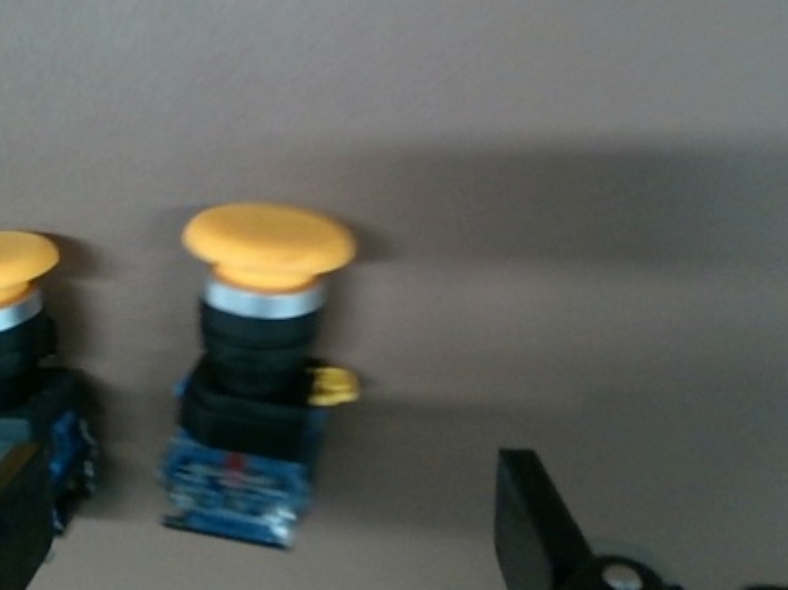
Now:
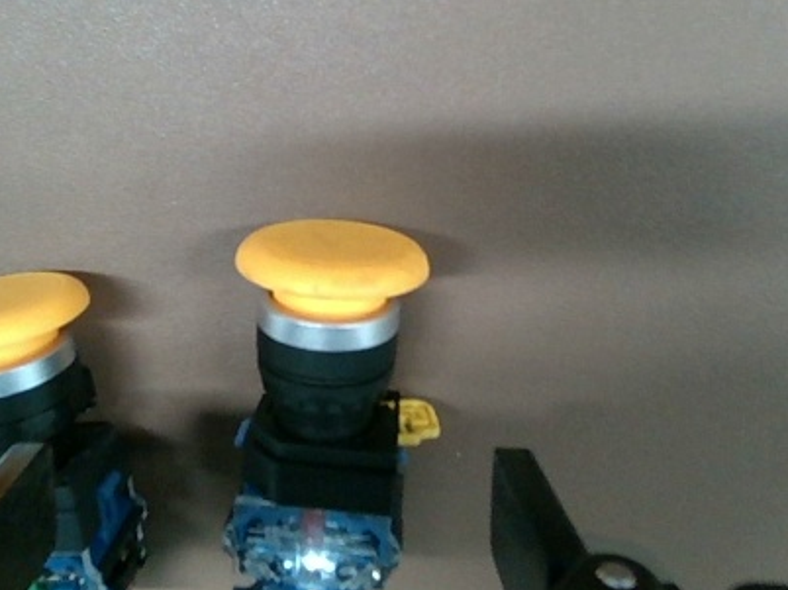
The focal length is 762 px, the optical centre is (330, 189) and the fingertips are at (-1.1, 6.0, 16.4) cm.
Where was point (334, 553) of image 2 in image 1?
[251, 492]
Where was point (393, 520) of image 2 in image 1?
[304, 468]
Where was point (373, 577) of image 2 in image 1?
[283, 515]
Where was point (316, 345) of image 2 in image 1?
[246, 312]
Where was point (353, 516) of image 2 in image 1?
[270, 461]
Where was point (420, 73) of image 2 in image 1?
[371, 82]
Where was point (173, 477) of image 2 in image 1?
[120, 420]
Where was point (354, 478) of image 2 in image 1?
[272, 428]
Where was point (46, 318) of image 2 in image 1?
[18, 272]
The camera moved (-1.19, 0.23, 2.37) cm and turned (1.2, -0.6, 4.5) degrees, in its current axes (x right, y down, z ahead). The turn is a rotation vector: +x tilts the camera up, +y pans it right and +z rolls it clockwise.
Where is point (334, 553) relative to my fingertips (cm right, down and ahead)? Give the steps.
Match in image 1: (251, 492)
Lens distortion: small
Without the rotation = (251, 492) rotated by (-1.2, 0.6, -4.5) degrees = (283, 515)
Parallax in x = 283 - 334 = -51 px
Pixels from centre = 283 - 330 = -47 px
Depth = (focal length * move right - pixels from centre * move ahead) / parallax = (762 * (-1.19) - (-47) * 2.37) / (-51) = (-906.78 - (-111.39)) / (-51) = -795.39 / (-51) = 15.6 cm
Right of the camera = (x - centre x) * depth / focal length = (334 - 330) * 15.6 / 762 = 0.1 cm
Down from the camera = (y - centre y) * depth / focal length = (553 - 189) * 15.6 / 762 = 7.5 cm
Offset = (right, down, depth) - fingertips = (0.1, 7.5, 15.6) - (-1.1, 6.0, 16.4) = (1.2, 1.5, -0.8) cm
Is that point where the fingertips would close? maybe
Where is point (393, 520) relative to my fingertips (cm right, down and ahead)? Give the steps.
Match in image 1: (304, 468)
Lens distortion: small
Without the rotation = (304, 468) rotated by (-1.2, 0.6, -4.5) degrees = (335, 487)
Parallax in x = 335 - 393 = -58 px
Pixels from centre = 335 - 330 = 5 px
Depth = (focal length * move right - pixels from centre * move ahead) / parallax = (762 * (-1.19) - 5 * 2.37) / (-58) = (-906.78 - 11.85) / (-58) = -918.63 / (-58) = 15.8 cm
Right of the camera = (x - centre x) * depth / focal length = (393 - 330) * 15.8 / 762 = 1.3 cm
Down from the camera = (y - centre y) * depth / focal length = (520 - 189) * 15.8 / 762 = 6.9 cm
Offset = (right, down, depth) - fingertips = (1.3, 6.9, 15.8) - (-1.1, 6.0, 16.4) = (2.4, 0.9, -0.6) cm
Is that point where the fingertips would close? maybe
